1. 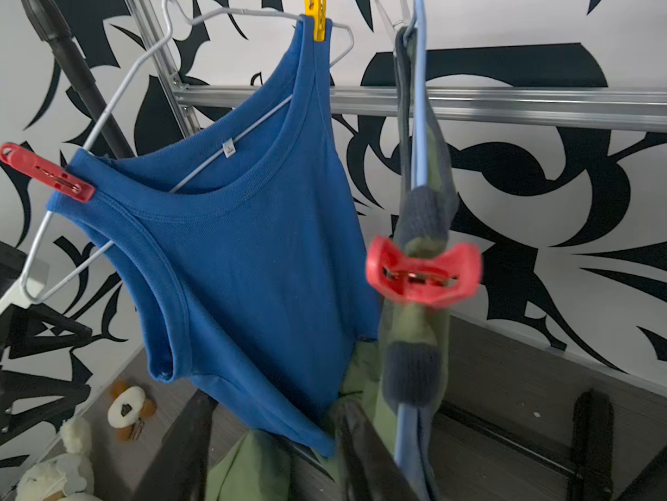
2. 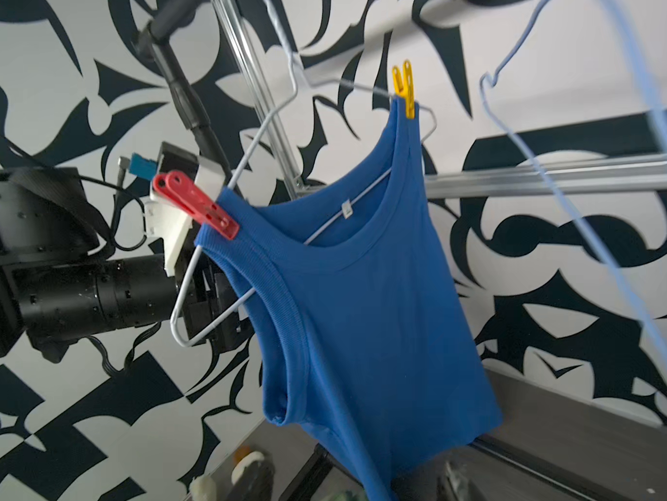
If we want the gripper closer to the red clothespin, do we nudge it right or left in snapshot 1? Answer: Left.
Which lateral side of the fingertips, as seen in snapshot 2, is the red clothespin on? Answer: Left.
